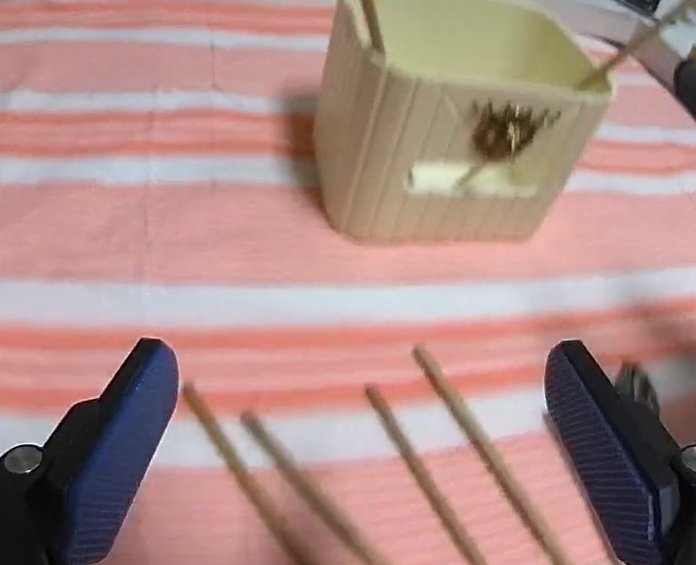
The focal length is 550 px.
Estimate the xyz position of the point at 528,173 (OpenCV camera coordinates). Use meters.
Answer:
(0.111, -0.065, 0.319)

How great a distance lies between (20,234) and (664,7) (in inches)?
31.59

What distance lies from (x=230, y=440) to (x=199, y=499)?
3.4 centimetres

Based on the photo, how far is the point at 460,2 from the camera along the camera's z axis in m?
0.34

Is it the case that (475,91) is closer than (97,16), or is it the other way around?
(475,91)

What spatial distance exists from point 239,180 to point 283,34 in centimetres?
21.8

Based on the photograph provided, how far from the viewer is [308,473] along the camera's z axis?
0.813 ft

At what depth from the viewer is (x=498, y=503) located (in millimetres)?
254

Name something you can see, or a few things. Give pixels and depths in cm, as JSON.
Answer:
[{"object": "cream ribbed utensil holder", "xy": [452, 137], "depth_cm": 28.5}]

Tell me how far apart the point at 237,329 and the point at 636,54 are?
2.191ft

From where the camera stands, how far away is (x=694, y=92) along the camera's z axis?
1.760 ft

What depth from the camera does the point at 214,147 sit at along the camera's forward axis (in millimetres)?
370

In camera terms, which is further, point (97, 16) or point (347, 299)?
point (97, 16)

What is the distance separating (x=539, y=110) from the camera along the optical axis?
278 mm

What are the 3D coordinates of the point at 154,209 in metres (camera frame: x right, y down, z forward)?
(-0.121, -0.043, 0.326)

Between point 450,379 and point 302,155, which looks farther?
point 302,155

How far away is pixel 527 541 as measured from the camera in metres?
0.24

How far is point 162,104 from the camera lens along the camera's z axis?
38.8cm
